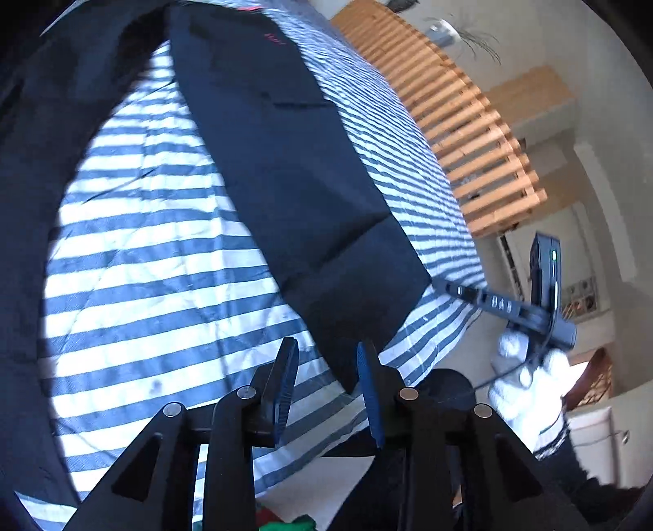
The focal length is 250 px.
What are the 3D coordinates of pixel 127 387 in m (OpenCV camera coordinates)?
(-0.140, 0.077, 0.120)

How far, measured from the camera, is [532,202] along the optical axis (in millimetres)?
541

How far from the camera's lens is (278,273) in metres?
0.226

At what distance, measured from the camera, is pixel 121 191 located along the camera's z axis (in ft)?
0.493

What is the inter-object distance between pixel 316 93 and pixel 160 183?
327 mm

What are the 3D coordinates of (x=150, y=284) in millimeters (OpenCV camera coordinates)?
(-133, 5, 154)

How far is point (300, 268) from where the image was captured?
0.241m

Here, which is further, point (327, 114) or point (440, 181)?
point (440, 181)

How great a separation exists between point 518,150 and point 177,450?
90.5 centimetres

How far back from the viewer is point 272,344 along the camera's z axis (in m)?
0.203

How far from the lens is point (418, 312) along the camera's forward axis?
34.8cm

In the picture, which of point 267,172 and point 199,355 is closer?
point 199,355

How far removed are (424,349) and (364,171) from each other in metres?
0.284

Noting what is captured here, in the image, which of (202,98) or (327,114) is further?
(327,114)

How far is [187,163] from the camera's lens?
0.642ft

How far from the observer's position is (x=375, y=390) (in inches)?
3.22

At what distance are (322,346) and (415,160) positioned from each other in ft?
1.715

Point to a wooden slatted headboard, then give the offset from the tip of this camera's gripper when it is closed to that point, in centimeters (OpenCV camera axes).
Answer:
[456, 119], offset (43.5, -56.6, 50.7)
